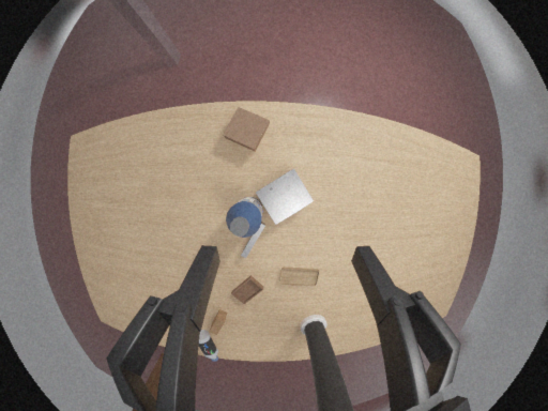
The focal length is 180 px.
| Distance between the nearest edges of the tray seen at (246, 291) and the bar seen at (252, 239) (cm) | 6.5 |
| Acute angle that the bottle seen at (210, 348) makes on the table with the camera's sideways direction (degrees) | 80 |
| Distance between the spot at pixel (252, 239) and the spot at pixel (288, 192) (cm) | 14.9 |
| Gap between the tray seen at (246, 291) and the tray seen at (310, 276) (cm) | 4.8 |
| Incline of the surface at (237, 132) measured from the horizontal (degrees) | 0 |
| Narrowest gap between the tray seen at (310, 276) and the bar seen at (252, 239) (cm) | 10.3 |
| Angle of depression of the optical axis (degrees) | 82 |
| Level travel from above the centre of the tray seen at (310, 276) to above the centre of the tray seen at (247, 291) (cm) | 15.6 |
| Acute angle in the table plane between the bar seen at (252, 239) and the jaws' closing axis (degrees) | 61 |
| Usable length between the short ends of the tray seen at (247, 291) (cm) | 7.6 |
